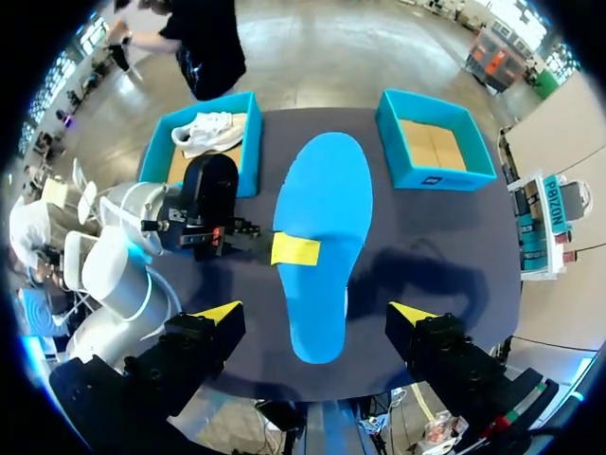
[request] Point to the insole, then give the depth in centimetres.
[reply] column 326, row 228, 17.5 centimeters
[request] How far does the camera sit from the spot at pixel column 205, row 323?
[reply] 7.1 centimeters
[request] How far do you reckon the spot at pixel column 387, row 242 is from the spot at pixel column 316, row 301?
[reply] 41.0 centimeters
